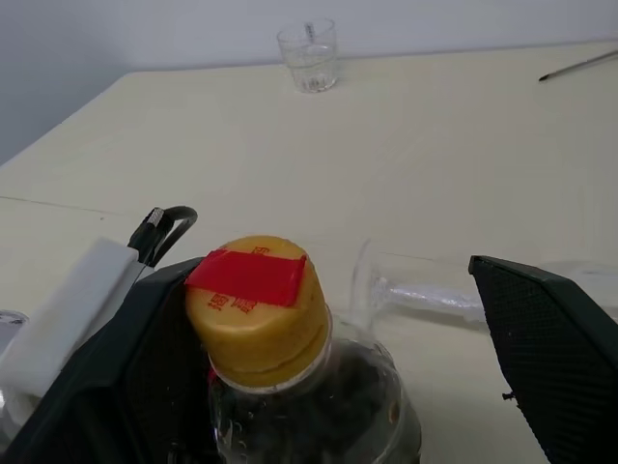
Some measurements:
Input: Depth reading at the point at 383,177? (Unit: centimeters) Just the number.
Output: 40.1
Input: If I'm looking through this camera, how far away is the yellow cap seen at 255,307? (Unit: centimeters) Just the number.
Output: 7.2
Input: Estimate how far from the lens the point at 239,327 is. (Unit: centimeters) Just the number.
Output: 7.0
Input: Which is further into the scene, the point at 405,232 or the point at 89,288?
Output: point at 405,232
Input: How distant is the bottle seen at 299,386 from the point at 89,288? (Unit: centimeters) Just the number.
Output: 6.3
